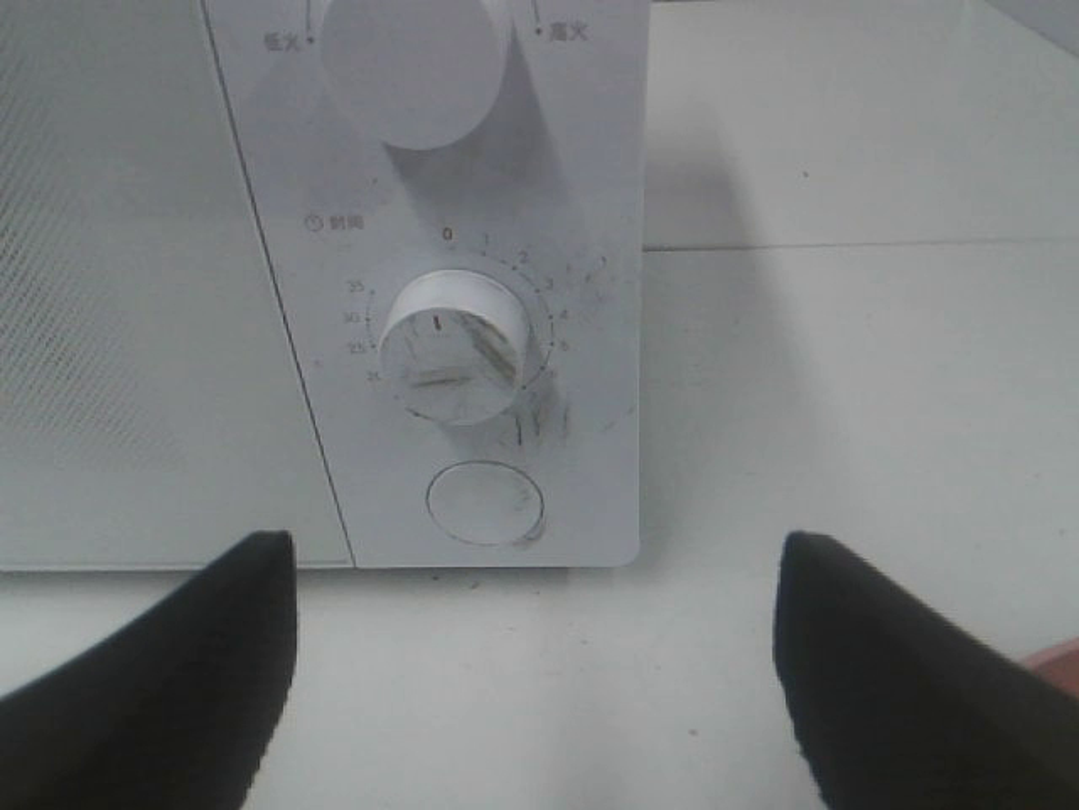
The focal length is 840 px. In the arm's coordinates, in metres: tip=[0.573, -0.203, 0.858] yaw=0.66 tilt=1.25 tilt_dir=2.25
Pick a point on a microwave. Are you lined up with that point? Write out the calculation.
Microwave: pixel (321, 240)
Spot straight below the gripper: below the picture
Offset right in the picture: about -0.052 m
Offset up in the picture: about 0.109 m
Picture right, in the arm's axes = (cos(yaw), sin(yaw)) = (cos(0.66), sin(0.66)) = (0.790, 0.613)
Picture up, in the arm's axes = (-sin(yaw), cos(yaw)) = (-0.613, 0.790)
Move = offset right * picture right + offset up * picture up = -0.052 * (0.790, 0.613) + 0.109 * (-0.613, 0.790) = (-0.108, 0.054) m
Target = tip + move = (0.573, -0.203) + (-0.108, 0.054) = (0.465, -0.149) m
Length of the move = sqrt((-0.108)^2 + 0.054^2) = 0.121 m
Lined up (within 0.02 m)? 0.121 >= 0.02, so no
